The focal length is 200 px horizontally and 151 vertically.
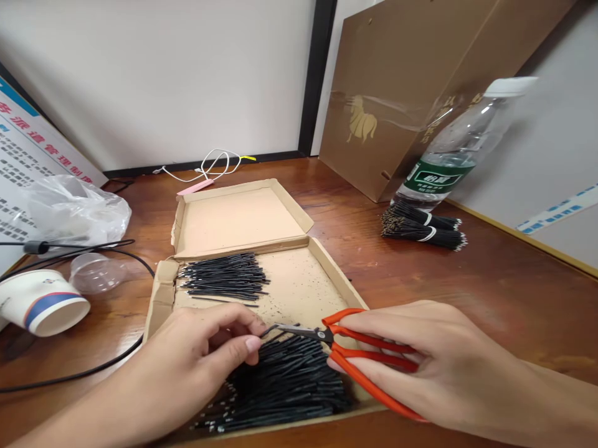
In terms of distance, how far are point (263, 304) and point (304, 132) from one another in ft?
1.942

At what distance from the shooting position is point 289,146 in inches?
24.69

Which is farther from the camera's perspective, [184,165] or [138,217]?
[184,165]

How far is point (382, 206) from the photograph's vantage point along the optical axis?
0.446 meters

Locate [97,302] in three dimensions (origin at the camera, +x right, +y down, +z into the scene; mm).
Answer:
(-263, 140, 202)

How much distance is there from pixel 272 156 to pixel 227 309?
597mm

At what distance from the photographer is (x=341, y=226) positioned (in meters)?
0.383

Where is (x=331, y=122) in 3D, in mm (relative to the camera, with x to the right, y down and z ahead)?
(72, -331, 547)

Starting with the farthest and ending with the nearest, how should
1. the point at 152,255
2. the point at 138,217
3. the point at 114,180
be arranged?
the point at 114,180
the point at 138,217
the point at 152,255

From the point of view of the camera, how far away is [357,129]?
464mm

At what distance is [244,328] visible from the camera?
6.58 inches

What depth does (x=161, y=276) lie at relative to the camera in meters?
0.221

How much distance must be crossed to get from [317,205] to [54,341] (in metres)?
0.475

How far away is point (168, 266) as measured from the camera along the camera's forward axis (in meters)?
0.238

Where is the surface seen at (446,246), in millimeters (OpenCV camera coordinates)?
(200, 45, 362)

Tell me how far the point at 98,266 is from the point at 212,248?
187 mm

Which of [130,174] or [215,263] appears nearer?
[215,263]

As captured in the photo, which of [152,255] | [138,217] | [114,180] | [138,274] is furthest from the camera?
[114,180]

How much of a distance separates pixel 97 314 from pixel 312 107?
0.709 m

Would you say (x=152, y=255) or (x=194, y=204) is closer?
(x=152, y=255)

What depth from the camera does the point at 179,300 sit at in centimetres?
22.0

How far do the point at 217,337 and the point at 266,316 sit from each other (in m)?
0.075

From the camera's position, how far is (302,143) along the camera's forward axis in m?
0.623
